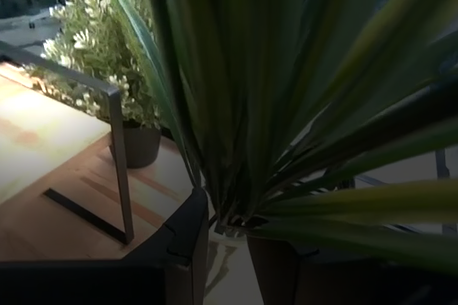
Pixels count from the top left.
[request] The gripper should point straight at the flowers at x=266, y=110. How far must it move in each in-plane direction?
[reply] 0.5 cm to the right, 4.2 cm up
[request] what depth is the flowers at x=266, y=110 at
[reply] Approx. 6.7 cm
